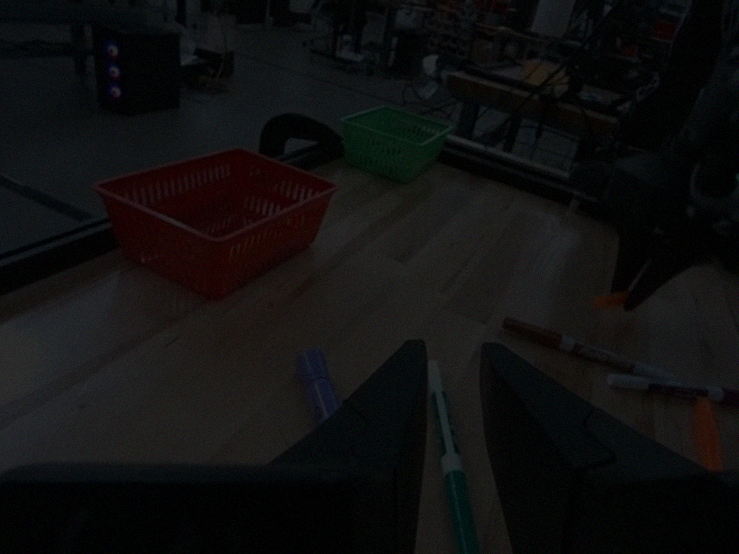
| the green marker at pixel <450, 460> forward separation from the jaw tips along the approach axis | 118mm |
